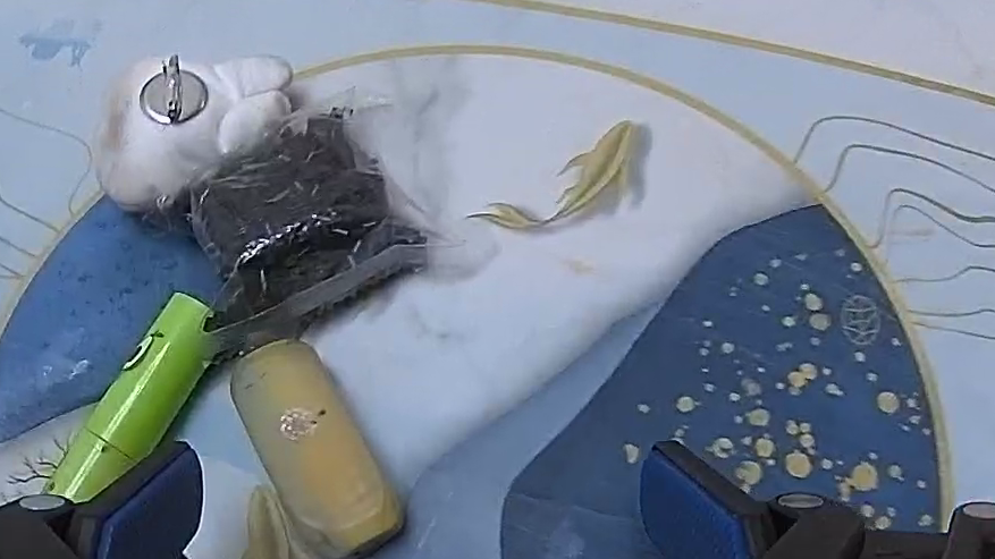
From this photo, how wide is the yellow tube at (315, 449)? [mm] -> 23mm
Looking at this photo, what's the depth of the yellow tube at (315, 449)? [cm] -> 17.3cm
